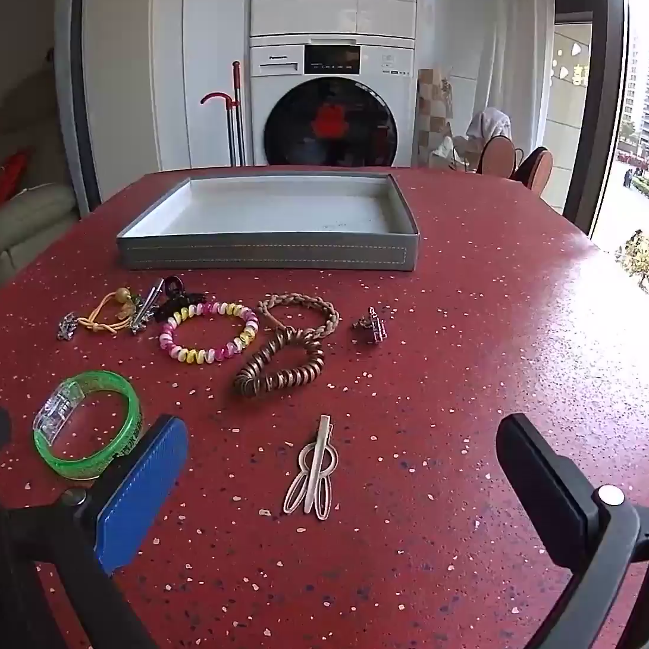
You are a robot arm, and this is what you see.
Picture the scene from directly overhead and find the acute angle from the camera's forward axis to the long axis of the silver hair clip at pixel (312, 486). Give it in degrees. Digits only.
13

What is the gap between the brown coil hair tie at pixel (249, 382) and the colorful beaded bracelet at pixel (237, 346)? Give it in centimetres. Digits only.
1.8

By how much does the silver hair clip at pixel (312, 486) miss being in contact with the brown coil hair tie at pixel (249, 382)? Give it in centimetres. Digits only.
2.5

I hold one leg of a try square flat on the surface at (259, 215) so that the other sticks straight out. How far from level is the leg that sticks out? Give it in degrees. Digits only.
89

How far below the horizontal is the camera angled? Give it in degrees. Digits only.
38

